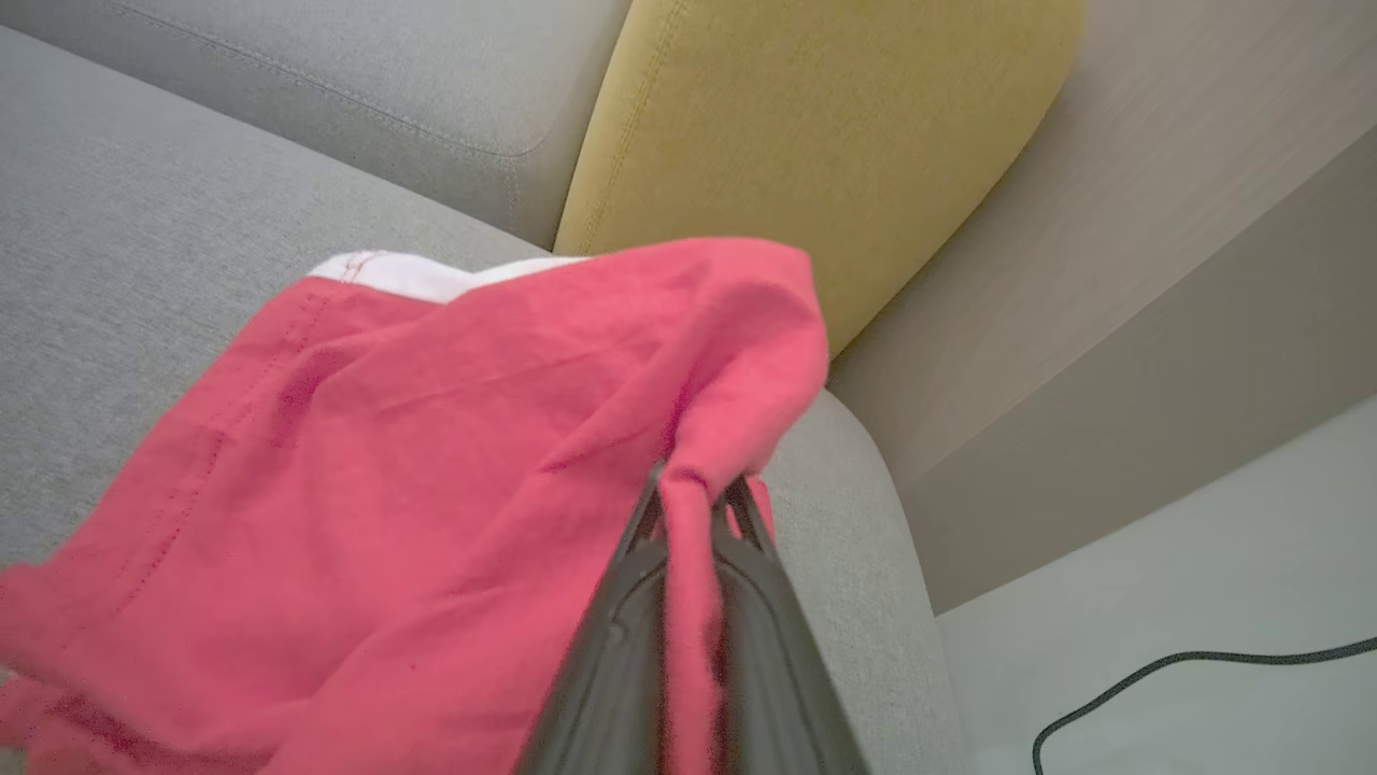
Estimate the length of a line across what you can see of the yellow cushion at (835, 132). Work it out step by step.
Physical size ≈ 30.6 cm
Edge pixels: (615, 52), (989, 188)
Size in the image = √((989 − 615)² + (188 − 52)²) = 398 px
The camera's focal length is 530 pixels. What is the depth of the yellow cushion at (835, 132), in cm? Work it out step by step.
Distance = focal length × physical size ÷ size in the image = 530 × 30.6 ÷ 398 = 40.7 cm
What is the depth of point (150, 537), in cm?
12.0
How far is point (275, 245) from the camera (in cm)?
24.4
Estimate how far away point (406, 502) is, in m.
0.114
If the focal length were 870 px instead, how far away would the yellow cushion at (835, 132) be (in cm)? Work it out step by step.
Distance = focal length × physical size ÷ size in the image = 870 × 30.6 ÷ 398 = 66.9 cm
